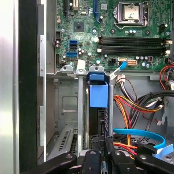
[request] From where this photo was taken, how far away is the motherboard near [83, 32]? Reply in plain English.
[reply] I'd say 307 mm.
[request] Determine whether pixel [165, 52] is positioned at a distance of less than 100 mm from the camera. Answer yes or no.
[reply] no
[request] the depth at the disk near [98, 95]? Reply in plain English.
[reply] It's about 169 mm away.
